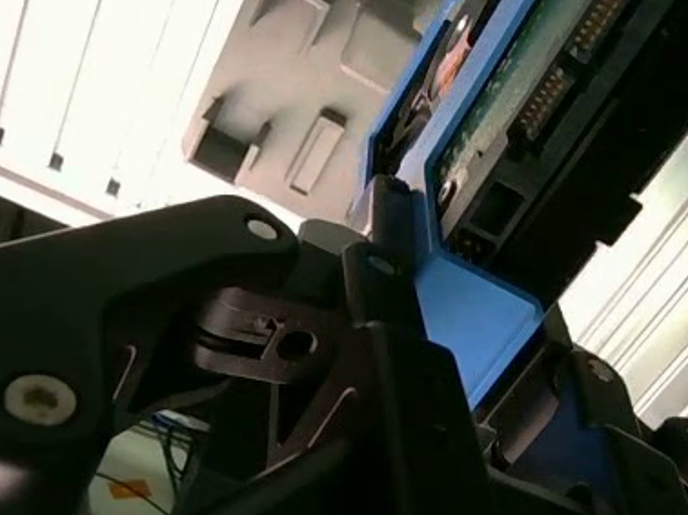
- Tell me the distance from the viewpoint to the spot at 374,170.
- Along the camera's viewing axis, the spot at 374,170 is 21.7 centimeters out.
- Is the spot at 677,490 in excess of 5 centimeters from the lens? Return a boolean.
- True
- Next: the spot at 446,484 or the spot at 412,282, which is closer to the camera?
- From the camera's viewpoint, the closer of the spot at 446,484 and the spot at 412,282 is the spot at 446,484.
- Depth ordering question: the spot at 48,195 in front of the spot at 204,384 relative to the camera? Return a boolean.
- False
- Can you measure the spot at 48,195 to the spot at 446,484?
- The segment joining the spot at 48,195 and the spot at 446,484 has a length of 49.7 centimeters.
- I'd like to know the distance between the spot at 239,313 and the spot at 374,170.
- The actual distance between the spot at 239,313 and the spot at 374,170 is close to 11.8 centimeters.
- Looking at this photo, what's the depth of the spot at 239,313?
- The z-distance from the camera to the spot at 239,313 is 10.7 centimeters.
